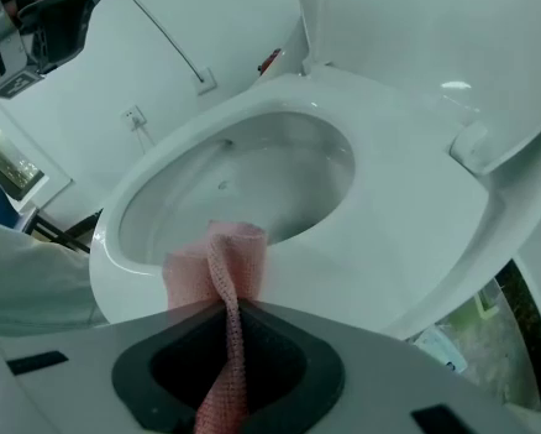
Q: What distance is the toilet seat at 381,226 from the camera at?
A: 4.8 in
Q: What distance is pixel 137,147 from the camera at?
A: 27.4 in
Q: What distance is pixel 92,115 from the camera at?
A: 20.0 in
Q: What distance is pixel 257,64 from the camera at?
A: 25.5 in
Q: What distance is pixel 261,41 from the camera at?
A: 22.9 in
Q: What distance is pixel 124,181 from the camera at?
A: 9.5 in
